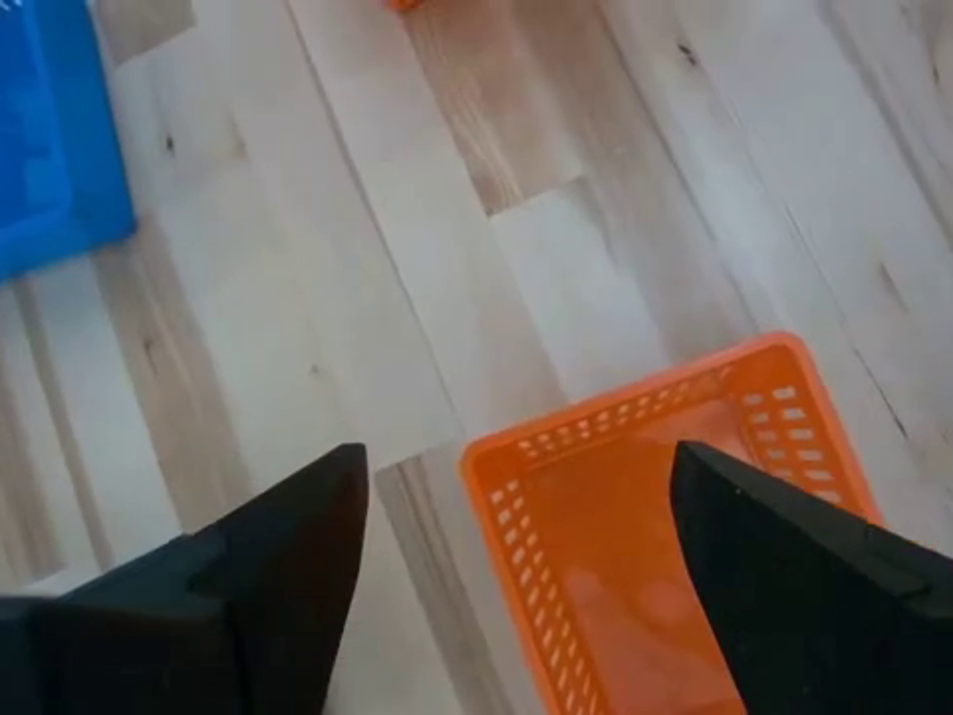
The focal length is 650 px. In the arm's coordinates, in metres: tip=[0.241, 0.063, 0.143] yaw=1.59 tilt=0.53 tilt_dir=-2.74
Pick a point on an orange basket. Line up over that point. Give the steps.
Orange basket: at (566, 475)
Spot straight below the gripper: (570, 459)
Gap right in the picture ≈ -0.001 m
Gap up in the picture ≈ -0.006 m
Picture right, in the arm's axes = (cos(yaw), sin(yaw)) = (cos(1.59), sin(1.59)) = (-0.019, 1.000)
Picture up, in the arm's axes = (-sin(yaw), cos(yaw)) = (-1.000, -0.019)
Move = gap right · picture right + gap up · picture up = -0.001 · (-0.019, 1.000) + (-0.006) · (-1.000, -0.019) = (0.006, -0.001) m
Goal = tip + move = (0.241, 0.063) + (0.006, -0.001) = (0.247, 0.062) m
Length of the move = √(0.006² + (-0.001)²) = 0.006 m
Already lined up (within 0.02 m)? 0.006 < 0.02, so yes
